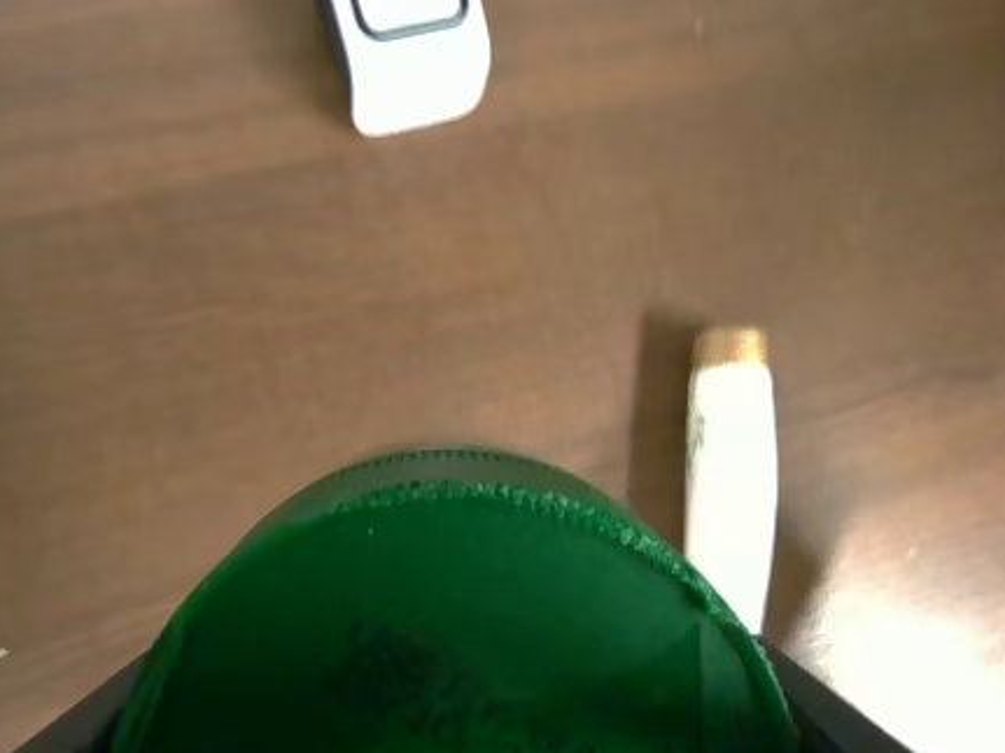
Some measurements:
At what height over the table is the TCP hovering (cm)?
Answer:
36.8
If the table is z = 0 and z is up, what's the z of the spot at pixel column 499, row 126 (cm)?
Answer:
0.0
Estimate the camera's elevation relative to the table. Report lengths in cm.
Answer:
46.5
